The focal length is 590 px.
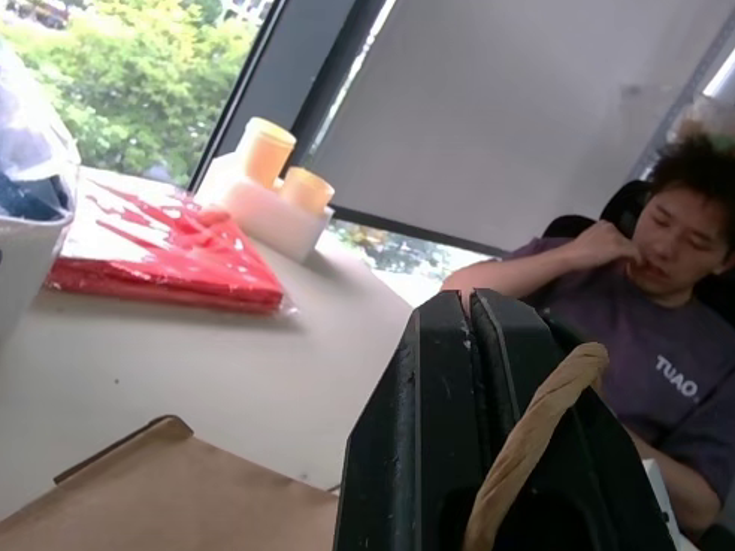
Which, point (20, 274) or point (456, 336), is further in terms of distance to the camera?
point (20, 274)

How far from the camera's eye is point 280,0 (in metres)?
1.10

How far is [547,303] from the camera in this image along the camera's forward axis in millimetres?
1035

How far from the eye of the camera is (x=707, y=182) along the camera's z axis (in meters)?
0.86

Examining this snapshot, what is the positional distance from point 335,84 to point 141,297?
2.261 ft

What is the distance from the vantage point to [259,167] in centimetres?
69.6

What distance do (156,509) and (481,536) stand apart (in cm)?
28.2

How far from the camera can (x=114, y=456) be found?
12.25 inches

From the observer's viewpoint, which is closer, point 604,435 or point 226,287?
point 604,435

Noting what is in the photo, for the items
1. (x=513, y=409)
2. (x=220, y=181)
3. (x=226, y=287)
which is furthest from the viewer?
(x=220, y=181)

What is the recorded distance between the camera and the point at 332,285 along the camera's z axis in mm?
703

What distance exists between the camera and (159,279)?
467mm

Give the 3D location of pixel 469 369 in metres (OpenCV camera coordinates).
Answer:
(0.012, 0.011, 0.070)

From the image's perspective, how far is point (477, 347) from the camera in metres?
0.07

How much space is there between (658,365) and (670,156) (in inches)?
13.48

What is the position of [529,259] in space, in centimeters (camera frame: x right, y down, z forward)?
(28.4, -2.9, 101.5)

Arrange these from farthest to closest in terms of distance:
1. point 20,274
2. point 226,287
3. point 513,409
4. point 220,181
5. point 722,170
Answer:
point 722,170 → point 220,181 → point 226,287 → point 20,274 → point 513,409

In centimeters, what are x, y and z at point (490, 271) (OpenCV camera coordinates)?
(22.1, -0.8, 104.1)

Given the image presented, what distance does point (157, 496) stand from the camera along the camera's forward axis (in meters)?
0.30

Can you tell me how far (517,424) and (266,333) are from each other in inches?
18.65

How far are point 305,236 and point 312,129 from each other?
41.9 cm

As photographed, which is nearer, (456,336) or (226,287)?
(456,336)

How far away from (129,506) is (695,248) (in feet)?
2.92
